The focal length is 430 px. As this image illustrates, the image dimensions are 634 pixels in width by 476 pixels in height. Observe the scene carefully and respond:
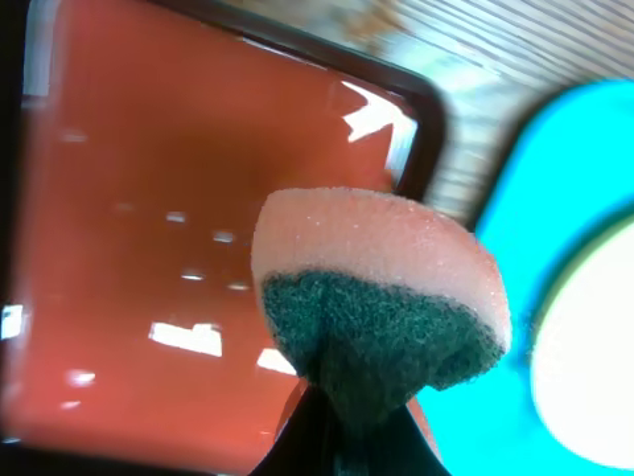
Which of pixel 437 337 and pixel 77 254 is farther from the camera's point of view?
pixel 77 254

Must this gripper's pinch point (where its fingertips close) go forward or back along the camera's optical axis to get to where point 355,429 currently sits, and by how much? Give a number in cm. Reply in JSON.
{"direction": "back", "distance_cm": 2.6}

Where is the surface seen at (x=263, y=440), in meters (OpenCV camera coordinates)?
(-0.033, 0.128, 0.273)

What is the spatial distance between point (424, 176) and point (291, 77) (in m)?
0.082

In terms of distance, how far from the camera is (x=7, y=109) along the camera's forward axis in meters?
0.190

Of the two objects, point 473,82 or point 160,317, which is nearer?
point 473,82

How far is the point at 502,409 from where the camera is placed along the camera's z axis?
0.898 feet

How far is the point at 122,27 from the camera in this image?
0.627 ft

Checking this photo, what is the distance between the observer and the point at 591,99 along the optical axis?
20.0 centimetres

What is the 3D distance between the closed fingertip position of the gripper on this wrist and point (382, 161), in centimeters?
14.3

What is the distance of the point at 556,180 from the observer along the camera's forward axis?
22.2 centimetres

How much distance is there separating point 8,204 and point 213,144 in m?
0.098

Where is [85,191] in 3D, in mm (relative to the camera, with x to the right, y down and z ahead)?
(-112, -23, 216)

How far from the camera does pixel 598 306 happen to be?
0.791ft

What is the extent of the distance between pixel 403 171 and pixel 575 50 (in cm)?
10.4

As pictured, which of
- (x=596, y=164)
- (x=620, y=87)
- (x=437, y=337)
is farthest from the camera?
(x=596, y=164)

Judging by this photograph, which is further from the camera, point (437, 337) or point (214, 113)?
point (214, 113)

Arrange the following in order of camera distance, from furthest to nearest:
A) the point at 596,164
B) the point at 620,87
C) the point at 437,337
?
the point at 596,164 > the point at 620,87 > the point at 437,337

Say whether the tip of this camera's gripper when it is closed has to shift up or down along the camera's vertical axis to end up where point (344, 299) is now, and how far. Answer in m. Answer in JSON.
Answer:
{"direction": "up", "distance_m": 0.024}

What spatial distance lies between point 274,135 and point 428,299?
156 millimetres

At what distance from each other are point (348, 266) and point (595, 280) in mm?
229

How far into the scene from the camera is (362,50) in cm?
20.1

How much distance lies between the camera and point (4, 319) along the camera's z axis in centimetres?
23.4

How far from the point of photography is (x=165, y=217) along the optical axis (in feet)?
0.729

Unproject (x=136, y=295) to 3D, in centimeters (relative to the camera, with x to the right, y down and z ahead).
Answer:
(-9.6, 3.1, 23.6)

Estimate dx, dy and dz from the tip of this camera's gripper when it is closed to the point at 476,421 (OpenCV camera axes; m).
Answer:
(0.100, 0.088, 0.182)

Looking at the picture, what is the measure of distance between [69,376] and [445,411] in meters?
0.227
